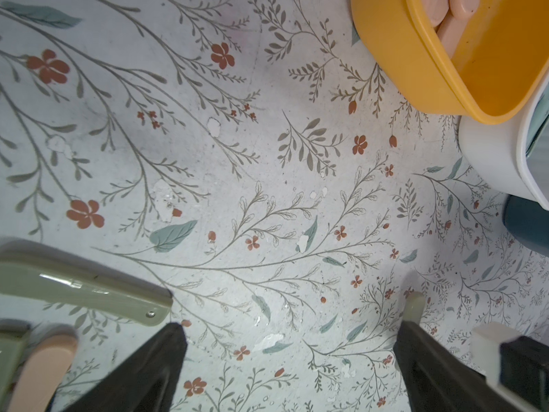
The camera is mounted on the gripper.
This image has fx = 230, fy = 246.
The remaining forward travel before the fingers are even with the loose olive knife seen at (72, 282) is 0.043 meters.
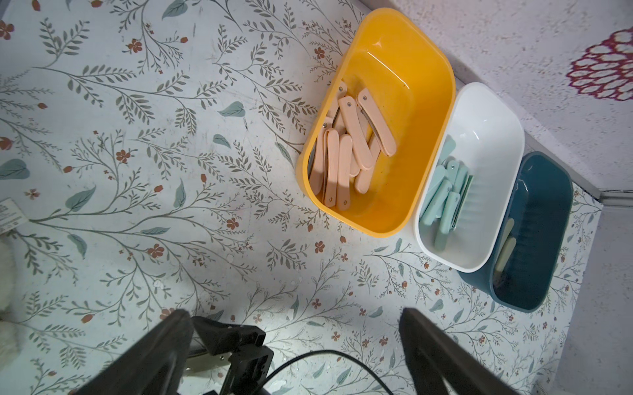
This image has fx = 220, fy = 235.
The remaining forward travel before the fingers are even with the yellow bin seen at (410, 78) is 0.310 meters.
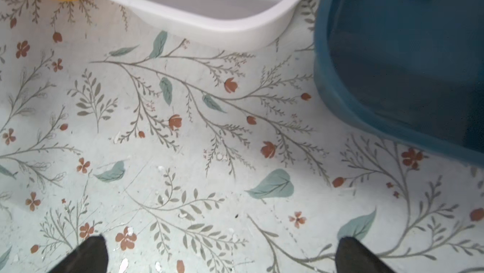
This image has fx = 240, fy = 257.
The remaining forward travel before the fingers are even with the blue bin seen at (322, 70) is 0.054 meters.
